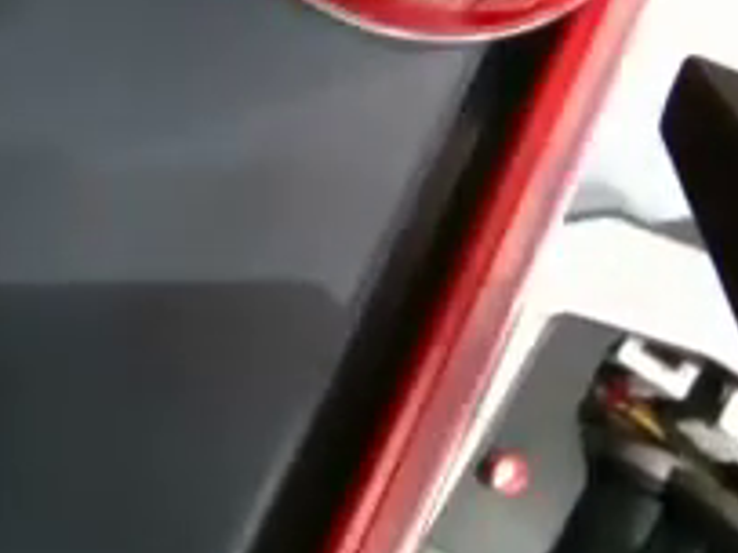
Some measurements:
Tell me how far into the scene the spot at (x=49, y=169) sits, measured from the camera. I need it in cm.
14.2 cm

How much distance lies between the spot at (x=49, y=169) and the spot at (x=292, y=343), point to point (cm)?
3.7 cm

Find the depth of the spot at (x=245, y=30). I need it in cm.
15.0 cm

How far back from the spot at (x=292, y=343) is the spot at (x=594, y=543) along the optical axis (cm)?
79.2 cm

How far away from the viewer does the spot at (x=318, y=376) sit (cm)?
14.9 cm

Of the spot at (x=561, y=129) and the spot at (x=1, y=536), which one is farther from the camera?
the spot at (x=561, y=129)

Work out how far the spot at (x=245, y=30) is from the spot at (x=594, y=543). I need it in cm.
83.9 cm

